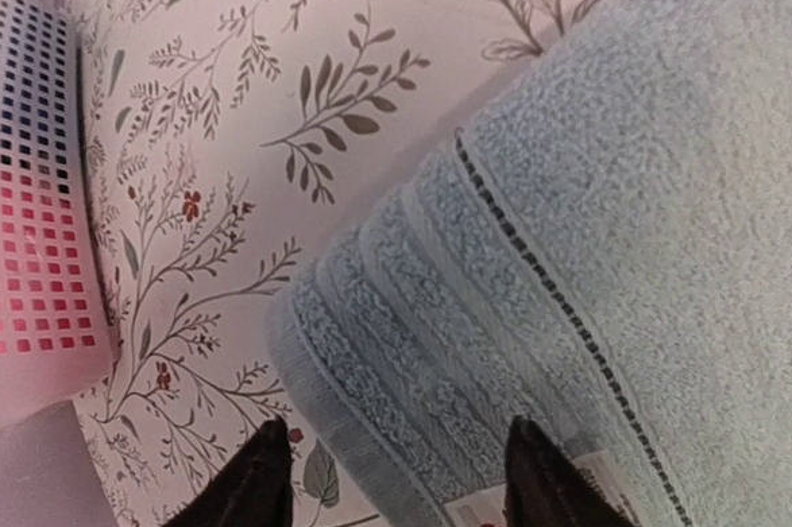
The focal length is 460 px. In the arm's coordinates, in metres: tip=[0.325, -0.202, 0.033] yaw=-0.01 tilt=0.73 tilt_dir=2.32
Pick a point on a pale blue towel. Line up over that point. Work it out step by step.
Pale blue towel: at (605, 267)
Spot straight below the gripper: (427, 424)
Gap right in the picture ≈ 0.040 m
Gap up in the picture ≈ 0.039 m
Picture right, in the arm's axes = (cos(yaw), sin(yaw)) = (cos(-0.01), sin(-0.01)) = (1.000, -0.010)
Picture up, in the arm's axes = (-sin(yaw), cos(yaw)) = (0.010, 1.000)
Move = gap right · picture right + gap up · picture up = 0.040 · (1.000, -0.010) + 0.039 · (0.010, 1.000) = (0.040, 0.039) m
New position = tip + move = (0.325, -0.202) + (0.040, 0.039) = (0.365, -0.163) m
Distance to move = √(0.040² + 0.039²) = 0.056 m
Lined up before moving (within 0.02 m)? 0.056 ≥ 0.02, so no
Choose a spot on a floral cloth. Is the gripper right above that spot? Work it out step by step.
Floral cloth: at (286, 45)
Spot straight below the gripper: (427, 424)
Gap right in the picture ≈ -0.062 m
Gap up in the picture ≈ 0.113 m
Picture right, in the arm's axes = (cos(yaw), sin(yaw)) = (cos(-0.01), sin(-0.01)) = (1.000, -0.010)
Picture up, in the arm's axes = (-sin(yaw), cos(yaw)) = (0.010, 1.000)
Move = gap right · picture right + gap up · picture up = -0.062 · (1.000, -0.010) + 0.113 · (0.010, 1.000) = (-0.061, 0.114) m
New position = tip + move = (0.325, -0.202) + (-0.061, 0.114) = (0.264, -0.088) m
Distance to move = √((-0.061)² + 0.114²) = 0.129 m
Lined up (within 0.02 m)? 0.129 ≥ 0.02, so no
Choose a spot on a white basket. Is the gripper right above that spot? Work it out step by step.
White basket: at (41, 344)
Spot straight below the gripper: (427, 424)
Gap right in the picture ≈ -0.197 m
Gap up in the picture ≈ -0.010 m, after correcting for the viewing angle (in raw pixels, the point is above the landing spot)
Picture right, in the arm's axes = (cos(yaw), sin(yaw)) = (cos(-0.01), sin(-0.01)) = (1.000, -0.010)
Picture up, in the arm's axes = (-sin(yaw), cos(yaw)) = (0.010, 1.000)
Move = gap right · picture right + gap up · picture up = -0.197 · (1.000, -0.010) + (-0.010) · (0.010, 1.000) = (-0.197, -0.008) m
New position = tip + move = (0.325, -0.202) + (-0.197, -0.008) = (0.128, -0.210) m
Distance to move = √((-0.197)² + (-0.008)²) = 0.197 m
Lined up (within 0.02 m)? 0.197 ≥ 0.02, so no
